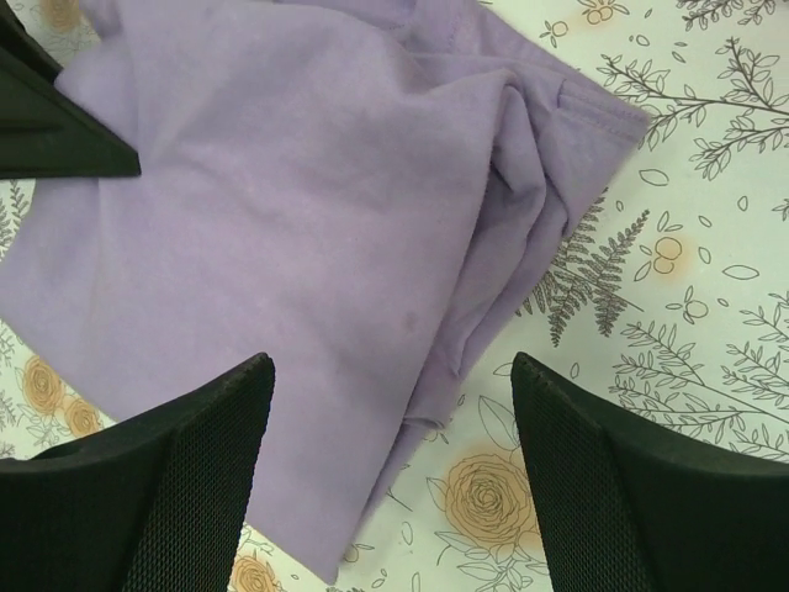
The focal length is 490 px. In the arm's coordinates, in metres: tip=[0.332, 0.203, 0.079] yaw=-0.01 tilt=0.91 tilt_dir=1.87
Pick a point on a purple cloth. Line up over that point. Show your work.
Purple cloth: pixel (371, 169)
Going straight down, the gripper lands at: (438, 346)
Offset right in the picture ≈ -0.025 m
Offset up in the picture ≈ 0.071 m
Picture right, in the arm's axes = (cos(yaw), sin(yaw)) = (cos(-0.01), sin(-0.01)) = (1.000, -0.010)
Picture up, in the arm's axes = (-sin(yaw), cos(yaw)) = (0.010, 1.000)
Move = offset right · picture right + offset up · picture up = -0.025 · (1.000, -0.010) + 0.071 · (0.010, 1.000) = (-0.024, 0.071) m
New position = tip + move = (0.332, 0.203) + (-0.024, 0.071) = (0.308, 0.274) m
Length of the move = √((-0.024)² + 0.071²) = 0.075 m
Lined up to begin with (within 0.02 m)? 0.075 ≥ 0.02, so no
